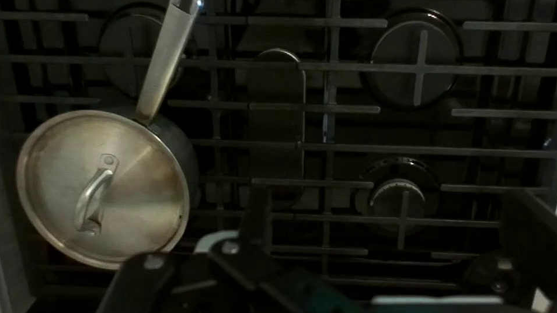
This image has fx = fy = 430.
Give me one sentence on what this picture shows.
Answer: A dim wrist-camera view looks down at a stovetop with dark grates and burners, with a lidded metal pot on the left and parts of the gripper along the bottom edge.
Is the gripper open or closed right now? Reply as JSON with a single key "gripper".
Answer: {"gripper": "open"}
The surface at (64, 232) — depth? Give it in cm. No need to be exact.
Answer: 51 cm
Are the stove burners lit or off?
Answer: Off, no visible flames
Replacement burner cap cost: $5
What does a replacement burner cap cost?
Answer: A replacement burner cap costs $5.
